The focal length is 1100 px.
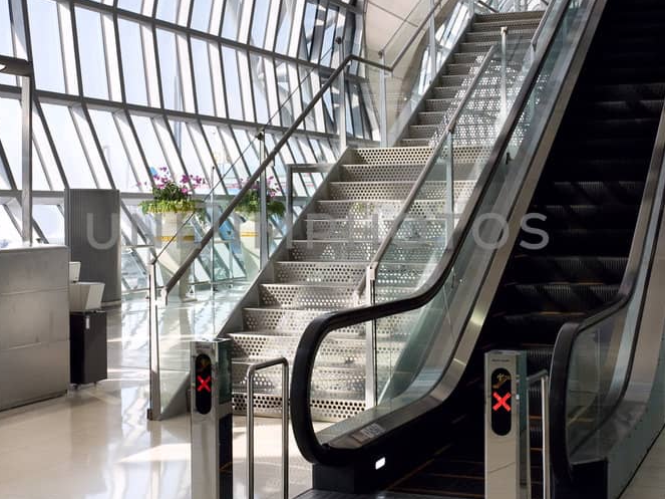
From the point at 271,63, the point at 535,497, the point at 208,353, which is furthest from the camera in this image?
the point at 271,63

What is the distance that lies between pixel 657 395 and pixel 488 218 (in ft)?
7.47

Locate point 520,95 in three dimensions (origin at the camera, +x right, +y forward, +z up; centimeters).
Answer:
(182, 1068, 149)

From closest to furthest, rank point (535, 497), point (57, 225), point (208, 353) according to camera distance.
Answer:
point (208, 353) < point (535, 497) < point (57, 225)

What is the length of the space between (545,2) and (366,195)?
7.40 metres

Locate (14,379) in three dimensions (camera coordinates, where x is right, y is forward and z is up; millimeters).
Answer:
(-2673, 9215, -1085)

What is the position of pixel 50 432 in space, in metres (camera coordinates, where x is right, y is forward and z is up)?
(-2.13, 8.29, -1.38)

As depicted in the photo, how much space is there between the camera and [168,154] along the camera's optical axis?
19141 millimetres

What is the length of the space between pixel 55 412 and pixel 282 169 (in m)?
3.47

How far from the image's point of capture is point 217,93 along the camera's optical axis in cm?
2162

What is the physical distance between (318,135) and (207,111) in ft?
29.7

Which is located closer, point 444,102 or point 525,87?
point 525,87

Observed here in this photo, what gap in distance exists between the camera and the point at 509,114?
413 inches

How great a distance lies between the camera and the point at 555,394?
563 cm

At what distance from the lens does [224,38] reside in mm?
22146

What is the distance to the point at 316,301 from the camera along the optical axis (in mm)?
10089

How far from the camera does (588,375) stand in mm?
6265

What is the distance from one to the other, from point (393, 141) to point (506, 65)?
1.78 m

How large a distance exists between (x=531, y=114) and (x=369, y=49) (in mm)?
3405

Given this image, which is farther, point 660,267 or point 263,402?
point 263,402

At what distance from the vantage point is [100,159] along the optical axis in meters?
17.2

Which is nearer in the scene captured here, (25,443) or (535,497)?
(535,497)

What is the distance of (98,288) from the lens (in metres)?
10.1
